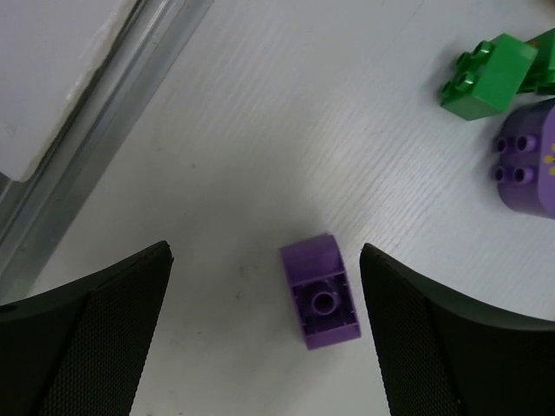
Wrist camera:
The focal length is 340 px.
Prompt: A mislabeled point sits on the purple brick near (319, 291) although it was supposed to mark the green brick near (486, 74). Is the mistake an offset to the left or right?
a. left
b. right
Response: a

Prompt: If the camera were rotated 180 degrees about its viewing axis, would the green brick near (486, 74) appear to the right of the gripper?
a. yes
b. no
Response: b

